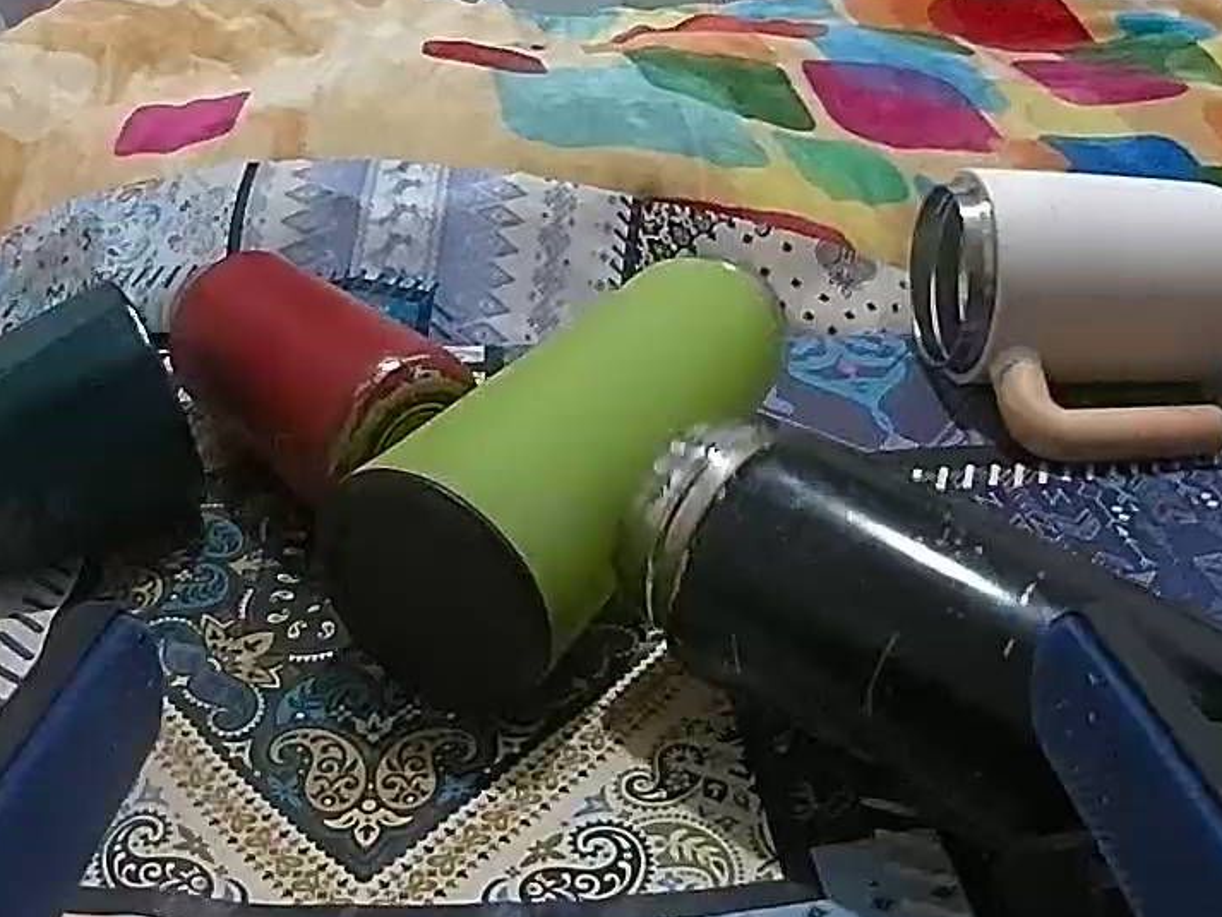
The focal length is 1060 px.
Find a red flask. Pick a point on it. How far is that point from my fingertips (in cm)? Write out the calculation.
Where the fingertips would meet: pixel (597, 587), depth ~ 13.1 cm
Red flask: pixel (305, 374), depth ~ 28.8 cm
Ahead = object depth - fingertip depth = 28.8 - 13.1 = 15.7 cm
Right of the fingertips ~ -8.2 cm
Down from the fingertips ~ -1.7 cm
Total distance = sqrt(ahead**2 + right**2 + down**2) = sqrt(15.7**2 + (-8.2)**2 + (-1.7)**2) = 17.8 cm
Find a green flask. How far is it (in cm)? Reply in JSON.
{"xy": [545, 475], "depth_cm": 23.5}
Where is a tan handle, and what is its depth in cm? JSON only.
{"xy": [1113, 432], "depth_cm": 34.0}
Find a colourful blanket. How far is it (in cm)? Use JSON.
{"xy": [772, 100], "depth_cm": 81.5}
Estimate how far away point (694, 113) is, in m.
0.713
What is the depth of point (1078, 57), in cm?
103.7
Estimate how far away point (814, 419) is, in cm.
37.2
